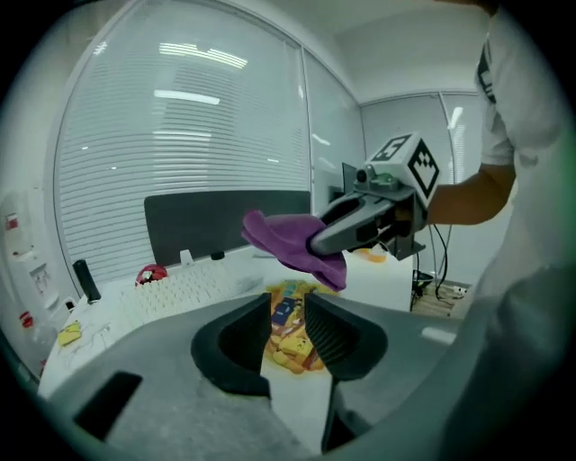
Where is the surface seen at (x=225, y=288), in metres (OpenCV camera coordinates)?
(-0.142, 0.136, 0.278)

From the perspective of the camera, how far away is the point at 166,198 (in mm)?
343

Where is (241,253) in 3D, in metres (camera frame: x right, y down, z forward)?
(-0.188, 0.100, 0.528)

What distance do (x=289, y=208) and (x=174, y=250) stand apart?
0.561 m

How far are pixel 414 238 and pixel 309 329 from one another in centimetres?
18.1

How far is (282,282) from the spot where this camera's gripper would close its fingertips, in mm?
249

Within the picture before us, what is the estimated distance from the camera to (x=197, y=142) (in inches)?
16.25

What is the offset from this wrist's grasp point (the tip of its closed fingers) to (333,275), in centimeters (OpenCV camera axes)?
(4.2, -0.2, 3.1)

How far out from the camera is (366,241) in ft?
0.441

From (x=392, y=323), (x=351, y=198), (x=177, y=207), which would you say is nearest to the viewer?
(x=392, y=323)

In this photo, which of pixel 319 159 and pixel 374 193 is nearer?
pixel 374 193

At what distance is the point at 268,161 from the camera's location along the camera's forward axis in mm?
640

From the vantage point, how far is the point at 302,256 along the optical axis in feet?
0.458

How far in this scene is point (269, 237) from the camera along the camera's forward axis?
12.7cm

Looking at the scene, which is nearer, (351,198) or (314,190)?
(351,198)

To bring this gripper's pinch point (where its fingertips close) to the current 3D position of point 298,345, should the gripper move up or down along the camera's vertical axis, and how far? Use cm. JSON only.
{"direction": "down", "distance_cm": 12.6}

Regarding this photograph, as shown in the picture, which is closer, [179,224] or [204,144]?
[179,224]

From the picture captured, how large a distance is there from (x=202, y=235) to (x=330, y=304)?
0.500m

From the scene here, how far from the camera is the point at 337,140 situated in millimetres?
1094

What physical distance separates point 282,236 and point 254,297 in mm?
64

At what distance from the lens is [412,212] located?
113 millimetres

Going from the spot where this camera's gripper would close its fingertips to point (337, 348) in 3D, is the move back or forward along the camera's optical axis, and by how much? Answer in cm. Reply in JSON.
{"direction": "back", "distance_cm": 5.0}

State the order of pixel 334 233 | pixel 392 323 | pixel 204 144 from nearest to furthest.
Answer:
pixel 392 323 → pixel 334 233 → pixel 204 144

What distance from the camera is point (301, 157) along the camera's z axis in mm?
789

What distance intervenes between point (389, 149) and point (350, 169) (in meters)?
1.013

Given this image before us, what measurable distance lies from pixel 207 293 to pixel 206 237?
262 millimetres

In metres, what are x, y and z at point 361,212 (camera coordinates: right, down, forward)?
(0.080, -0.019, 0.138)
